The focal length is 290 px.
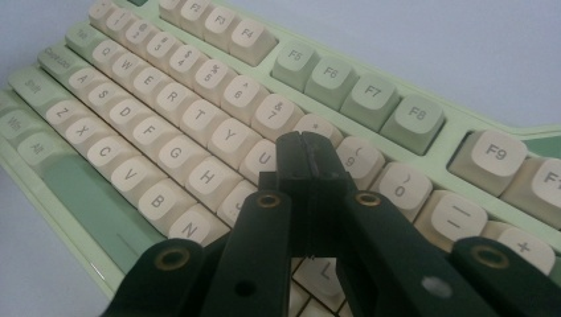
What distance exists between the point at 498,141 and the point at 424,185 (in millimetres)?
29

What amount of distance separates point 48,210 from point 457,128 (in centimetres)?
17.3

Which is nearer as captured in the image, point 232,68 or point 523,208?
point 523,208

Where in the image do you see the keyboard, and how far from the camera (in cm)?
(199,112), 12.7 cm

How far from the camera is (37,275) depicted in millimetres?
133

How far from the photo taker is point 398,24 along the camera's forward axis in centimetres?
18.2

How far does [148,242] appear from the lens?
0.105 metres

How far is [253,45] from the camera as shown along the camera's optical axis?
135 millimetres

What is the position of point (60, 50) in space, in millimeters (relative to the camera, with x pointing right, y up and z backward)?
(-123, 60, -160)

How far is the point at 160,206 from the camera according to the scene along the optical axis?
11.0 cm

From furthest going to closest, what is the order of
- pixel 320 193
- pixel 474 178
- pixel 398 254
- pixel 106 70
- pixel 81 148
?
pixel 106 70, pixel 81 148, pixel 474 178, pixel 320 193, pixel 398 254

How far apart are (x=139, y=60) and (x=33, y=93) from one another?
0.057m

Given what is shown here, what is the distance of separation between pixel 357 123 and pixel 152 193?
0.086 metres

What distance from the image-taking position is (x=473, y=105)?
0.149 m

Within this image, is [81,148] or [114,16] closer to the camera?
[81,148]

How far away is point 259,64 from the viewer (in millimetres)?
139

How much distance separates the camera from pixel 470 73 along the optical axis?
15.9 centimetres

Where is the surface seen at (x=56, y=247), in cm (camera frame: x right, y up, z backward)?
(-10.8, -4.3, -13.7)
